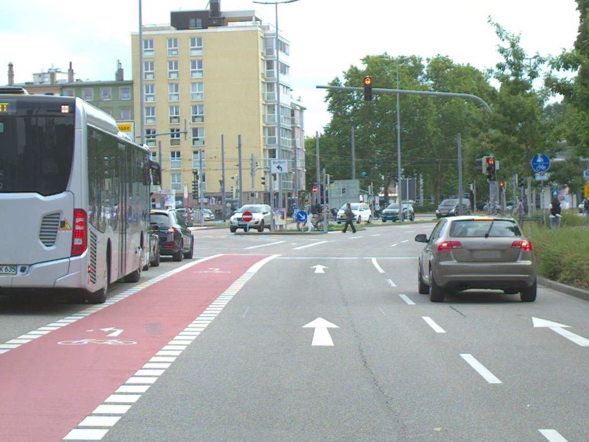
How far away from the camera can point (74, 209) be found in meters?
23.0

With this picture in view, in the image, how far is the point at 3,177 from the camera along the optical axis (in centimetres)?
2298

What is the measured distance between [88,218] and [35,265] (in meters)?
1.02

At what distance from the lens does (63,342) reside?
1830 centimetres

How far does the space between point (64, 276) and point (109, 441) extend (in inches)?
501

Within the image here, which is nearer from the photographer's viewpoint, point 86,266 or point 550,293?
point 86,266

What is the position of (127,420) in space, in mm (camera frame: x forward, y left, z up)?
(11640, 1215, -1442)

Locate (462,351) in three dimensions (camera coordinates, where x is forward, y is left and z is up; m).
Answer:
(17.38, -1.81, -1.41)

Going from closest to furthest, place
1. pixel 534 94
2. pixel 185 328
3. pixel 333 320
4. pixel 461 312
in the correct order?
pixel 185 328, pixel 333 320, pixel 461 312, pixel 534 94

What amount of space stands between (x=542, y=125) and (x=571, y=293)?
12956mm

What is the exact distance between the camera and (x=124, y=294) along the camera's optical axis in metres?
28.6

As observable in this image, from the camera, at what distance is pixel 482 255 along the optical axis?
25.6 metres

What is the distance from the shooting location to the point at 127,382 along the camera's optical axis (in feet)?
46.2

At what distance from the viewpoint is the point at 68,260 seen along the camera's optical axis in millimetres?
23031

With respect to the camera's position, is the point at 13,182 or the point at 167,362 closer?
the point at 167,362

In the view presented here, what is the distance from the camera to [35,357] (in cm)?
1644

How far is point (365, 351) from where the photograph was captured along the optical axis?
1743 cm

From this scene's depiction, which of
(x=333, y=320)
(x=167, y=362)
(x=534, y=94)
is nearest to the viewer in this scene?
(x=167, y=362)

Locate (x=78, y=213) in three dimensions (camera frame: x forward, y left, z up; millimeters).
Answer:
(22951, 3104, 106)

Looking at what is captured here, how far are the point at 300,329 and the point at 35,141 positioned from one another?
16.9ft

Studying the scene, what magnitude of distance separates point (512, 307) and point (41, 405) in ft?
44.8

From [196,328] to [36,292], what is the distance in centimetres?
461

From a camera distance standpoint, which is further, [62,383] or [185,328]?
[185,328]
